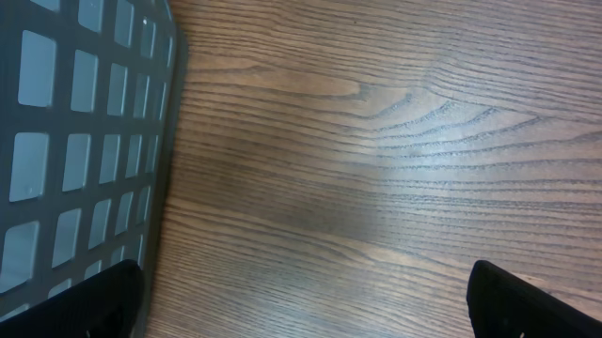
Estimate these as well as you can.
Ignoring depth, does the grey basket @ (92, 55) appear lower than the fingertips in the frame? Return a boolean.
false
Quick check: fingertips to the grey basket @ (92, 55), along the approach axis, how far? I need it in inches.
3.0 inches
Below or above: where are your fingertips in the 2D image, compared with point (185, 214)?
below
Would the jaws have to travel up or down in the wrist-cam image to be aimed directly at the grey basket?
up
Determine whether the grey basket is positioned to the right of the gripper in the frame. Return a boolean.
false
